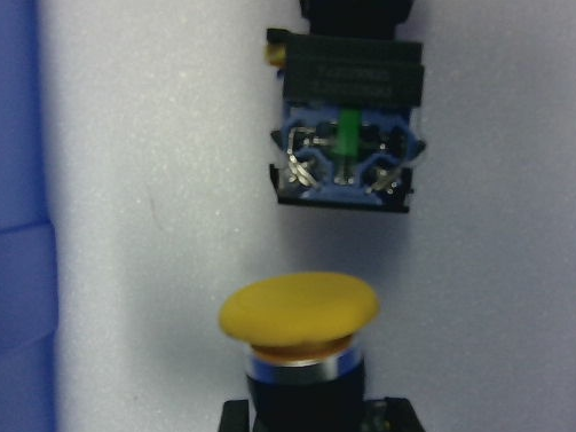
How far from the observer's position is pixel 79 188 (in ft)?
0.518

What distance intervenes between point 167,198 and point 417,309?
0.083 meters

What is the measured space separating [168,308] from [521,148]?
4.55 inches

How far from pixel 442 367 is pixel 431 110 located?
78mm

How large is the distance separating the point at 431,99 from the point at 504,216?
0.041 m

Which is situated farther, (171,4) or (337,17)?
(171,4)

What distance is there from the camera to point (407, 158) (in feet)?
0.424

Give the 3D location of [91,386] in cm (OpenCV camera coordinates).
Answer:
(-6.2, 5.3, 16.3)

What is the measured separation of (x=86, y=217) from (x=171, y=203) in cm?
2.6

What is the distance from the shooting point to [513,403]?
164mm

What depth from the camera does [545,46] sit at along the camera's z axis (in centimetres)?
15.4

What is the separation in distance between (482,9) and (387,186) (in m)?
0.064

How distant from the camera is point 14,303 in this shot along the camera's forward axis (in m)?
0.140

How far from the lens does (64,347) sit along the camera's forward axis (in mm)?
162

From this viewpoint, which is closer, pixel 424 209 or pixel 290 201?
pixel 290 201

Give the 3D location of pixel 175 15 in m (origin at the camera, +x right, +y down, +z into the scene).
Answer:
(-0.032, -0.057, 0.154)

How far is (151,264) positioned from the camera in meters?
0.160

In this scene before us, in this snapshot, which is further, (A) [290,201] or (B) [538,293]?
(B) [538,293]

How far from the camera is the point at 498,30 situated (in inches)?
6.06

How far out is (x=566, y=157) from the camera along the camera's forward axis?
6.19 inches

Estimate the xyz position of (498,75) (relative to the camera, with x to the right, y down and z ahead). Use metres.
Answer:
(0.061, -0.040, 0.155)
